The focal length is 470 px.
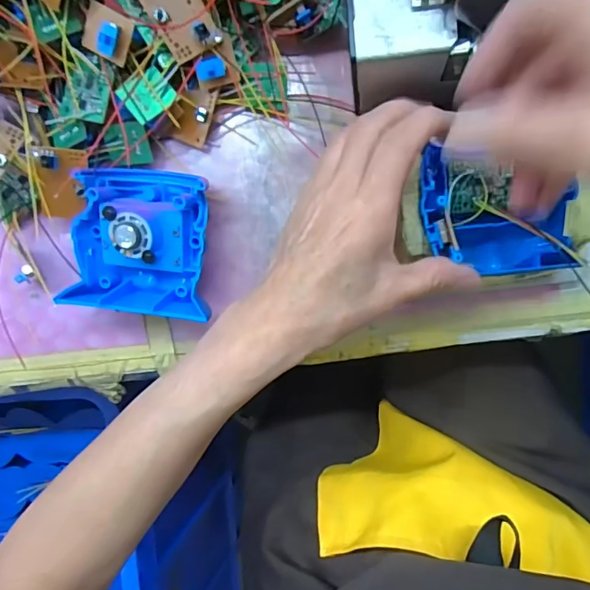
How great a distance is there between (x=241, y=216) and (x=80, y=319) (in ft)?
0.440

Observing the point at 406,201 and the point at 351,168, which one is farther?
the point at 406,201

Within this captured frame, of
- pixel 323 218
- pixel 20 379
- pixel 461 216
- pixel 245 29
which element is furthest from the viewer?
pixel 20 379

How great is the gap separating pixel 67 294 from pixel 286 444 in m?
0.268

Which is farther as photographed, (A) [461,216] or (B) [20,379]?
(B) [20,379]

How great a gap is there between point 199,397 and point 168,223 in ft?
0.359

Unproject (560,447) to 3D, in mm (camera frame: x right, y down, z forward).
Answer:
(222, 128, 368)

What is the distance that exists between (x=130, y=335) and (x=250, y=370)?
13.1 cm

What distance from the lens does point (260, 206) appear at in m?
0.311

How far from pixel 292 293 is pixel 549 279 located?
0.170 metres

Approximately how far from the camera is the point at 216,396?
245 mm

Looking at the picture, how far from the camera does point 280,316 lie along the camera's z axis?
241 millimetres

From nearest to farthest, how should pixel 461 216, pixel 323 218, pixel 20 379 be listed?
pixel 323 218
pixel 461 216
pixel 20 379

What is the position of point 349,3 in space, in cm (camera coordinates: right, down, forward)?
(2.8, -13.8, 23.3)

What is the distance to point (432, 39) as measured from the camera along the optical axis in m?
0.227

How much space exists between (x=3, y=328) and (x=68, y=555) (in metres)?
0.164

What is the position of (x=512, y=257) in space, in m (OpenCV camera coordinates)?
(0.129, -0.021, 0.271)

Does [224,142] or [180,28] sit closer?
[180,28]

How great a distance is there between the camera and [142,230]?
0.925ft

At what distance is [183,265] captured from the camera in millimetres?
297

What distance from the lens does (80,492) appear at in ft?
0.811

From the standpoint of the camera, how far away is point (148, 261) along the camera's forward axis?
28.6 cm

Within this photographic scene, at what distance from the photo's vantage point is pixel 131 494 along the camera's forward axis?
0.250 meters
